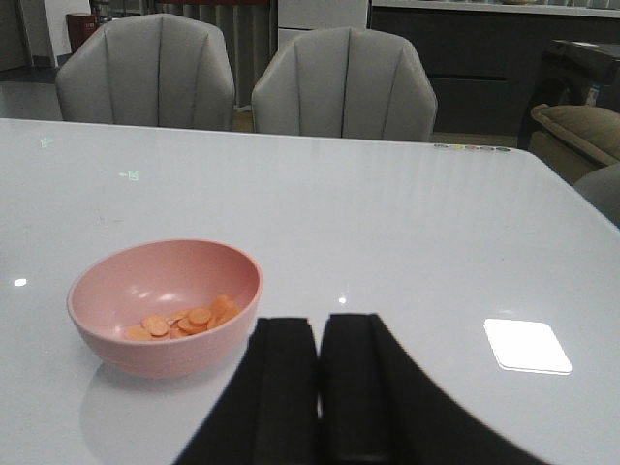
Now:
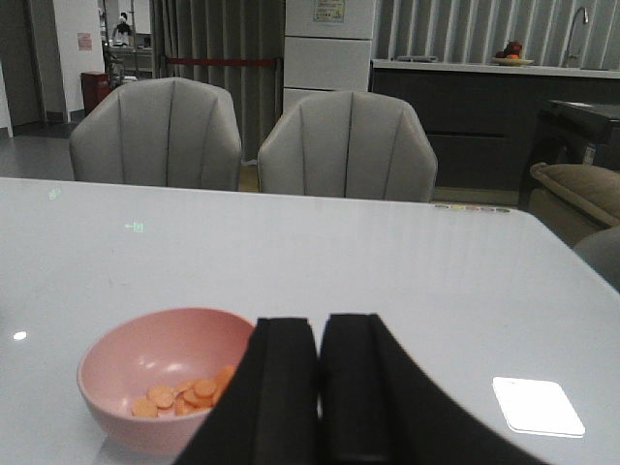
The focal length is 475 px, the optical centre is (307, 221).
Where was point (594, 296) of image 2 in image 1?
[592, 231]
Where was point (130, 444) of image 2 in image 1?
[125, 368]
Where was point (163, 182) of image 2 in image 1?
[154, 122]
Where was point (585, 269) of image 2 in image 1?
[584, 205]
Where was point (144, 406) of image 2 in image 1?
[138, 333]
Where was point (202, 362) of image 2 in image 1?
[197, 293]
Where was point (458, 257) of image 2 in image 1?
[456, 194]
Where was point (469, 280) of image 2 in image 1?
[467, 216]
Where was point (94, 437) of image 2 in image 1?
[89, 362]
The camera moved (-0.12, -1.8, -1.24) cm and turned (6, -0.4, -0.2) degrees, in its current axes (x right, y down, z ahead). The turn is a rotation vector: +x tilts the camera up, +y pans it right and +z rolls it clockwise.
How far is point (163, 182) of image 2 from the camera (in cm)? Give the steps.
Match in image 1: (154, 122)
Lens distortion: small
With the camera's turn undone = (154, 122) rotated by (-6, 0.4, 0.2) degrees = (160, 173)
Shift in y = 173 - 182 = -9 px, too small to triangulate
Depth ≈ 145.0 cm
